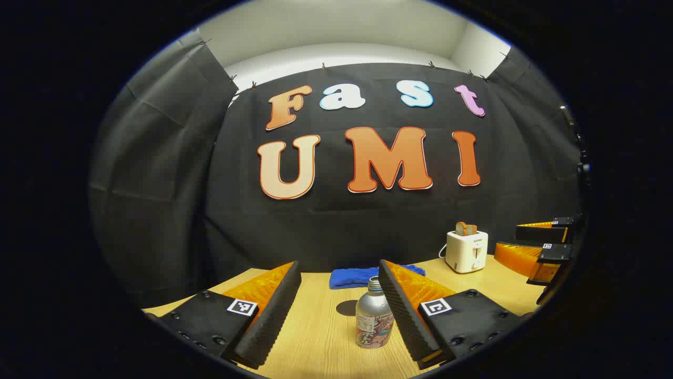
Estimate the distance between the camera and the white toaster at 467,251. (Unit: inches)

15.9

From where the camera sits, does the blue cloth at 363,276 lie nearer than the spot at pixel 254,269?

yep

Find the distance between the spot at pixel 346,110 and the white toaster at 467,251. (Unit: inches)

33.3

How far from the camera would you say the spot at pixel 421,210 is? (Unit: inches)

24.4

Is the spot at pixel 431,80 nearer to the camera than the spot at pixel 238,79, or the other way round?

spot at pixel 431,80

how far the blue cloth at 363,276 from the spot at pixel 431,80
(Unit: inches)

49.2

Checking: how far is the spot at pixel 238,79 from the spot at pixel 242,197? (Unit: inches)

52.1

